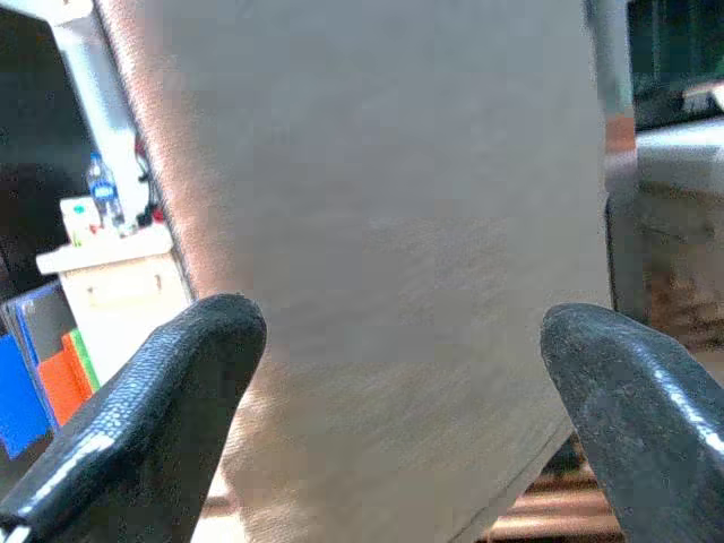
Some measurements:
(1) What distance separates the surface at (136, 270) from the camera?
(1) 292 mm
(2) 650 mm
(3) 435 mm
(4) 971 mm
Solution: 4
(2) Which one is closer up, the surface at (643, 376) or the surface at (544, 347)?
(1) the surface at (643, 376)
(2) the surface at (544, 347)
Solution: 1
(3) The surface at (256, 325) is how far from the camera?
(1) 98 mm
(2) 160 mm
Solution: 1
